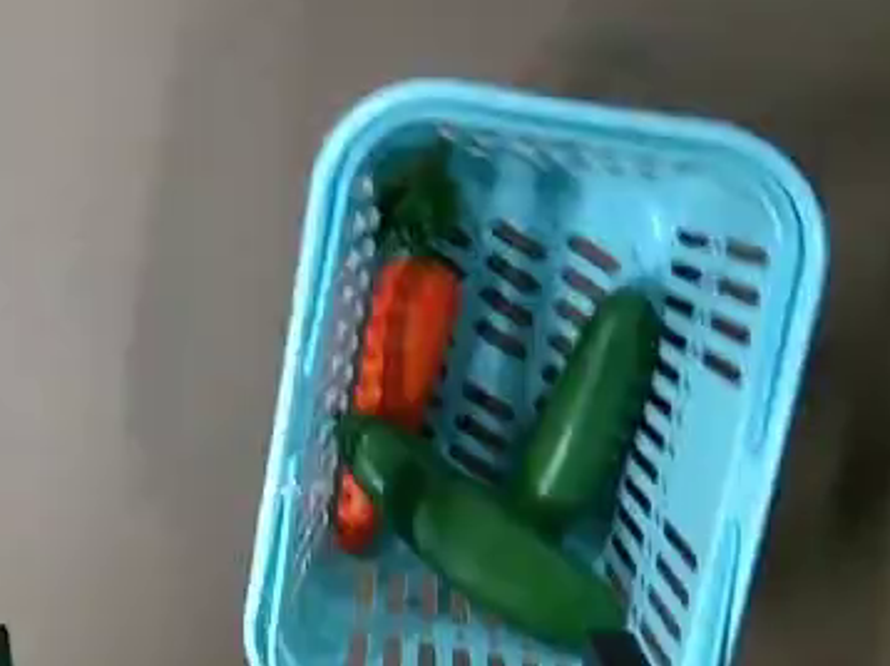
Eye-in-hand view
Want the light-blue shopping basket near x=304, y=418 closer to the image centre? Push it from which side, left or right?
[A] left
[B] right
[A]
Which side edge, left or right, could the light-blue shopping basket near x=304, y=418 reach with the shorter sideways trip?
[A] right
[B] left
[B]
